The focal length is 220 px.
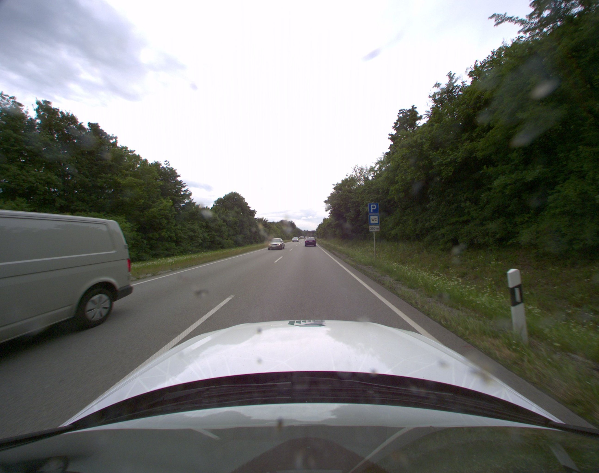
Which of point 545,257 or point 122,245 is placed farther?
point 545,257

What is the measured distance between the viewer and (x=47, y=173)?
55.6 feet

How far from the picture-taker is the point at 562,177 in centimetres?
708

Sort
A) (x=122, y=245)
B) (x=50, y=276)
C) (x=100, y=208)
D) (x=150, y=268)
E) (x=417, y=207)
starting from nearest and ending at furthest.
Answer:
(x=50, y=276)
(x=122, y=245)
(x=150, y=268)
(x=417, y=207)
(x=100, y=208)

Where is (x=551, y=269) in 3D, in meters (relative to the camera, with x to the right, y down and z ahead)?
(6.70, 0.91, 6.06)

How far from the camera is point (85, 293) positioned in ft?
12.2

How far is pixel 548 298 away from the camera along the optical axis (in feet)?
17.3

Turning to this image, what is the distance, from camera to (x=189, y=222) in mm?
35680

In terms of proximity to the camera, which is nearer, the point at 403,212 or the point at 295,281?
the point at 295,281

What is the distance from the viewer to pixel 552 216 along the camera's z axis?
6341 mm

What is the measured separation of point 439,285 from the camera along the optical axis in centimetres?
616

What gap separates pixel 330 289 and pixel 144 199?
964 inches

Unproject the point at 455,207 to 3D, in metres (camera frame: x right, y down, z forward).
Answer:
(7.60, -1.39, 11.21)

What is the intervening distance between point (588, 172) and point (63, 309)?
11.0 metres

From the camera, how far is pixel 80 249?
12.3 ft

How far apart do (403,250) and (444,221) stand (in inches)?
167

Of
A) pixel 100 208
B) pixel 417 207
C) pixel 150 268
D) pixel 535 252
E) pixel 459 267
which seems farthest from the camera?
pixel 100 208

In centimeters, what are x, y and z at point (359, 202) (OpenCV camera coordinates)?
(681, -392, 2711)

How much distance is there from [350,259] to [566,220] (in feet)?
33.4

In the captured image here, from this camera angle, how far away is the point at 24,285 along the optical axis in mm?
2942

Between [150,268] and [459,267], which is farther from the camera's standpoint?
[459,267]

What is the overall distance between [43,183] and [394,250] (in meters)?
25.8

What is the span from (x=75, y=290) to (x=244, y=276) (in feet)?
18.0
